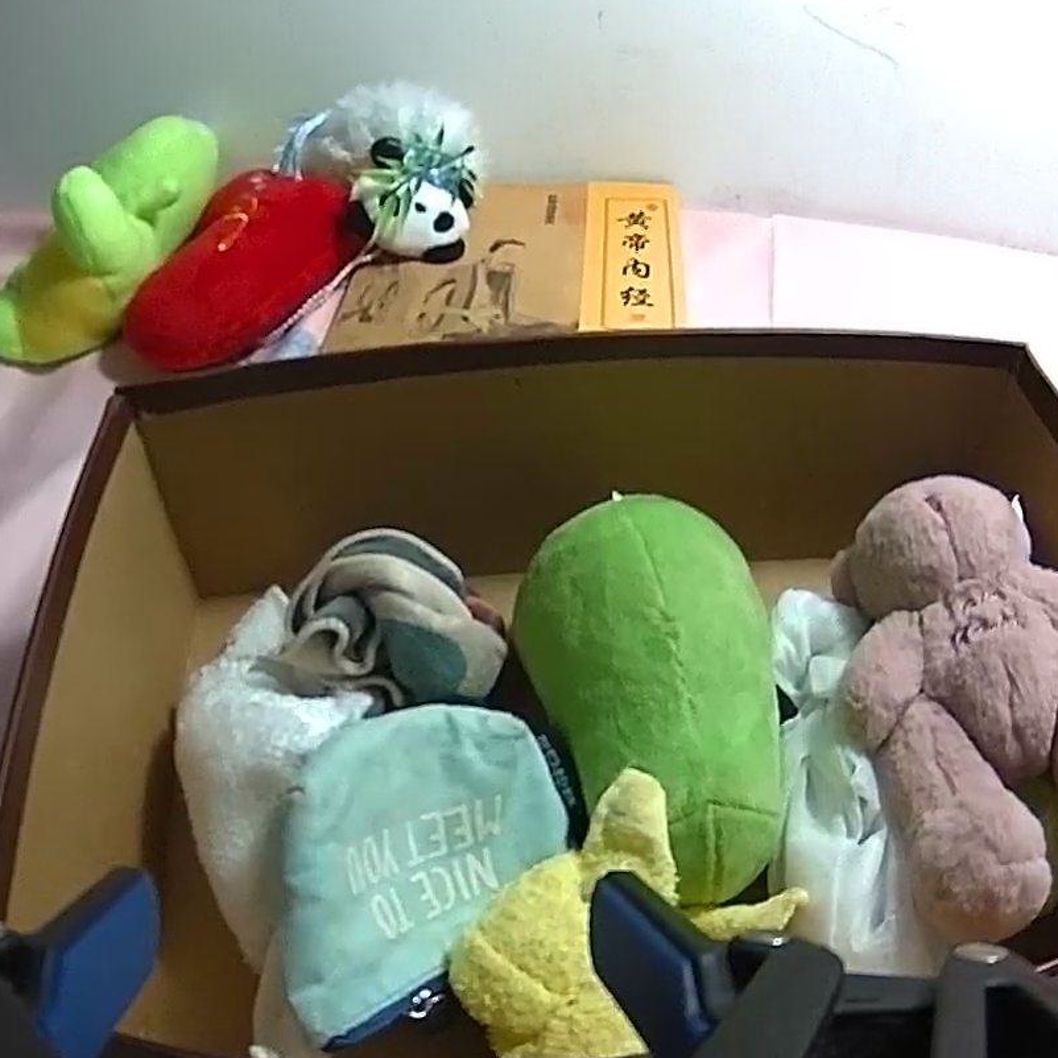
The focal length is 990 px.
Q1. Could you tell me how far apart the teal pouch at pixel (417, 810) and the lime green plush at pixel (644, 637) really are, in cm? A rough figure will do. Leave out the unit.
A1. 8

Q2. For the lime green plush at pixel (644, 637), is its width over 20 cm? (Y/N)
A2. N

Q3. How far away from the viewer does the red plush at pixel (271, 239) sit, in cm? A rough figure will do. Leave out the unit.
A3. 49

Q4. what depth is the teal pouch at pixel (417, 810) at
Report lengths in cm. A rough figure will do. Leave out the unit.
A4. 28

